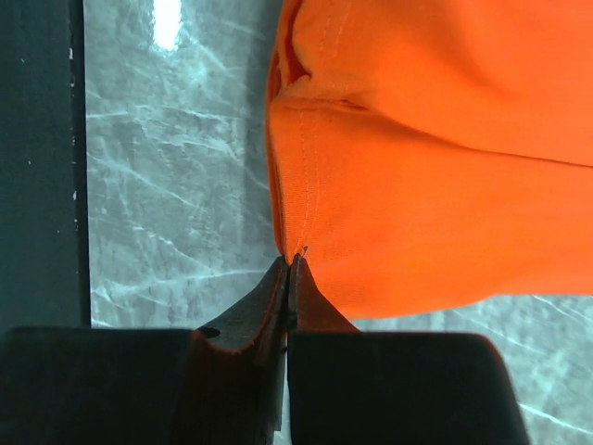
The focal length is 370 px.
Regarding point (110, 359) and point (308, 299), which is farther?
point (308, 299)

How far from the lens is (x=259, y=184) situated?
0.189 meters

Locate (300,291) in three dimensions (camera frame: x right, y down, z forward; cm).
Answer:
(-0.1, 2.0, 10.5)

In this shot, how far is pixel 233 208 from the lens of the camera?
0.627 ft

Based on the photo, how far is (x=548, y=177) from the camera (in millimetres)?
198

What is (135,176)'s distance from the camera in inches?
7.05

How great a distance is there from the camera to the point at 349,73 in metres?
0.164

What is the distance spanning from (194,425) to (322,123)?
154 millimetres

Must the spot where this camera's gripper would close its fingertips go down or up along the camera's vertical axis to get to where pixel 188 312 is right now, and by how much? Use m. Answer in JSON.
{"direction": "down", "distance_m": 0.034}

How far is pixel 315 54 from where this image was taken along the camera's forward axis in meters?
0.159

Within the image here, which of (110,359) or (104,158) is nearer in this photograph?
(110,359)

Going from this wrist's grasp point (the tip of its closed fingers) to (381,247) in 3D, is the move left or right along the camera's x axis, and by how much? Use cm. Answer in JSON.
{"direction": "right", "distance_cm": 4.7}

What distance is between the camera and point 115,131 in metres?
0.171

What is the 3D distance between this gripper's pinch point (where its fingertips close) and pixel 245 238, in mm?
56

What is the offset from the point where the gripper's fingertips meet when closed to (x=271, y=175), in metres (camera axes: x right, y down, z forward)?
(-0.011, -0.040, 0.030)

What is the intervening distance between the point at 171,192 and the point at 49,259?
0.071 m

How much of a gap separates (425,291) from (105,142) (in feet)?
0.616

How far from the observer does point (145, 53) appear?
0.535ft

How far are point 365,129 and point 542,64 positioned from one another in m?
0.092

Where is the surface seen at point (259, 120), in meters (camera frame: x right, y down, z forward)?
(-0.022, -0.049, 0.179)

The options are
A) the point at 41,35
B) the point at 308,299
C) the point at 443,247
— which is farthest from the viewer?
the point at 443,247

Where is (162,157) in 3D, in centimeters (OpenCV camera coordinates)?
(-6.9, -3.1, 17.8)

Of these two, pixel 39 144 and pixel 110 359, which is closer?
pixel 110 359

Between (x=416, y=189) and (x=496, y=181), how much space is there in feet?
0.149

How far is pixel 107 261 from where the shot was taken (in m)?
0.190

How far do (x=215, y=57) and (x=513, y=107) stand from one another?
0.148m

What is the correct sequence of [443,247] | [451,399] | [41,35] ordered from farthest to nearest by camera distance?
[443,247]
[41,35]
[451,399]
